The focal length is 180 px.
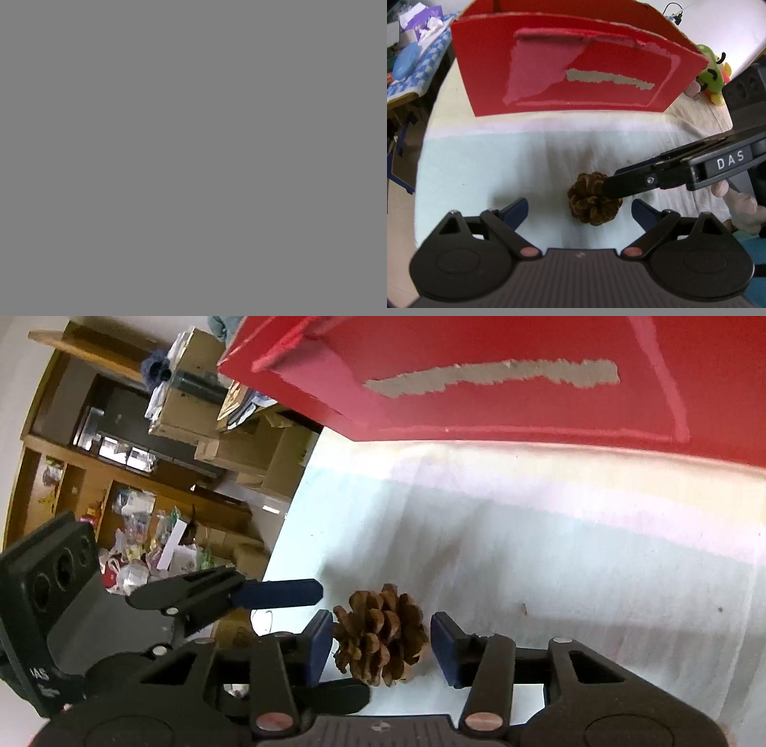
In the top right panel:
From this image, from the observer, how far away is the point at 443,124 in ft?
0.57

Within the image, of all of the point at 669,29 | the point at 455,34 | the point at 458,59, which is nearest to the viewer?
the point at 455,34

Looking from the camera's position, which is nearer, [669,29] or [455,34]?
[455,34]

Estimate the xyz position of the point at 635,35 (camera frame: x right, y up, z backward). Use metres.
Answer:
(0.049, 0.114, -0.131)

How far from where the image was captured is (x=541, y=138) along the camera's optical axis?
0.660ft

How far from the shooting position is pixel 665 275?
0.04 meters

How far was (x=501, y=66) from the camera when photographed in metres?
0.14

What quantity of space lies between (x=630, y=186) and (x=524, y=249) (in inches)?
3.26

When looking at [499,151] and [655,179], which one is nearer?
[655,179]

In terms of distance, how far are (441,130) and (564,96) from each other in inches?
6.52

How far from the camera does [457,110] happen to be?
0.611 feet

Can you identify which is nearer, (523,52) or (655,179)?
(655,179)

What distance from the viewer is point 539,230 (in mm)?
160

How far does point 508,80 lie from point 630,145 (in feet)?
0.56

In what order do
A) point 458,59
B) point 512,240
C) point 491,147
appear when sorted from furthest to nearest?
point 491,147, point 458,59, point 512,240

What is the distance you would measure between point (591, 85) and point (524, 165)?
0.384ft

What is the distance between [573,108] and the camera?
0.22 meters

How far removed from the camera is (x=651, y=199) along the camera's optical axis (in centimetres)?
20.6

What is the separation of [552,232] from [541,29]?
18.5 centimetres

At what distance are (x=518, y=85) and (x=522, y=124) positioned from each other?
0.05 m

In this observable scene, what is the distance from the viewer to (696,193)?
23.0cm

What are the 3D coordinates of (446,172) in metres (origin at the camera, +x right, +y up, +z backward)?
(-0.152, -0.017, -0.154)

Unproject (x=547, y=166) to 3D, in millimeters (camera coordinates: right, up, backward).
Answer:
(-38, -10, -189)
